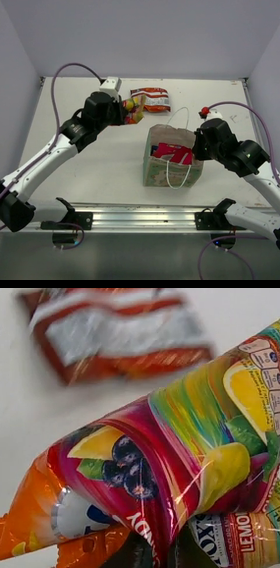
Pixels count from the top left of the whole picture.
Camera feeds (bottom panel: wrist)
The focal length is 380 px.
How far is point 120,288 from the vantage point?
18.65 inches

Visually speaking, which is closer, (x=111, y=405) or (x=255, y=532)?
(x=255, y=532)

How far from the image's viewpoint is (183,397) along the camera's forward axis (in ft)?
0.456

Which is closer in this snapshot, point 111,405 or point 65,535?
point 65,535

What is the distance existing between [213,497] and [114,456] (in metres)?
0.036

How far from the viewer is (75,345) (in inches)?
15.79

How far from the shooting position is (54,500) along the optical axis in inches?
5.22

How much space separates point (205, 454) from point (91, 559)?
0.055 meters

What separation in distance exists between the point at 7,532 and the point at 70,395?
0.328m

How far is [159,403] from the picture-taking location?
13.9 centimetres

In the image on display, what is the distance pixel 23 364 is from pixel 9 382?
2.8 cm

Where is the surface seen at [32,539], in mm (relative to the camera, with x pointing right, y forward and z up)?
(-37, 138, -40)

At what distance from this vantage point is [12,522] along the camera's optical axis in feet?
0.467

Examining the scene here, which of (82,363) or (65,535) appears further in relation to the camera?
(82,363)

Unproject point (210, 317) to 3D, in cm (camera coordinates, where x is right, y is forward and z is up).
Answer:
(10.0, 54.2, 15.6)

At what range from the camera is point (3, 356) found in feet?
1.525

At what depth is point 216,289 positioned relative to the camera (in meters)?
0.563

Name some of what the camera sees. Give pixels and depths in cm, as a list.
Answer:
- small orange-yellow candy packet [173, 460]: 12.1 cm
